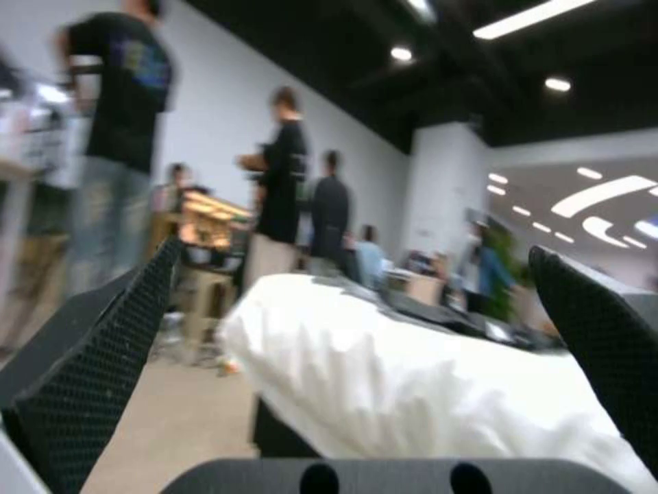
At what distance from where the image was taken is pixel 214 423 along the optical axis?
148.0 cm

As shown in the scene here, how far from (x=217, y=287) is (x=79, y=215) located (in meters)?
1.125

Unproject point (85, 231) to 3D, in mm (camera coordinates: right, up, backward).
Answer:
(-1205, 60, -1604)

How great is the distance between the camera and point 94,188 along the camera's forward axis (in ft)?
5.284

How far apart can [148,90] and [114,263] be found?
688mm

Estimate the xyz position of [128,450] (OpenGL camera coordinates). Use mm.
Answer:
(-729, -546, -1177)

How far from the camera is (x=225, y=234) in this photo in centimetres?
287.4

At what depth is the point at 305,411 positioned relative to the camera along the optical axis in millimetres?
673

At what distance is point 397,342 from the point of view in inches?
22.17

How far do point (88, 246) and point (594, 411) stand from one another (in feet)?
6.372

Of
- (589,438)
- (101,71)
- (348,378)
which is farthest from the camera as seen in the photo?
(101,71)

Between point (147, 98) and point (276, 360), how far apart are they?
147.5cm

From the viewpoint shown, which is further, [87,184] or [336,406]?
[87,184]

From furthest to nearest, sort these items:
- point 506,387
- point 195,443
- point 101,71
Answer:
point 101,71, point 195,443, point 506,387

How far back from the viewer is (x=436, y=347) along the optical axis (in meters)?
0.518

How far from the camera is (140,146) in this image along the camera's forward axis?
1.716m

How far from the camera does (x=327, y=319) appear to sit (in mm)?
687

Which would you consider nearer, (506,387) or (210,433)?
(506,387)

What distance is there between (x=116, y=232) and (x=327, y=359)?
152.4 centimetres

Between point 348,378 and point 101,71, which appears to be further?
point 101,71

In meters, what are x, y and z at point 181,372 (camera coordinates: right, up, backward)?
(-0.879, -0.550, -1.931)

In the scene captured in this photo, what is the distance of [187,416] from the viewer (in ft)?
4.884

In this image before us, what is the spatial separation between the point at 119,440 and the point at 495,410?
1337mm
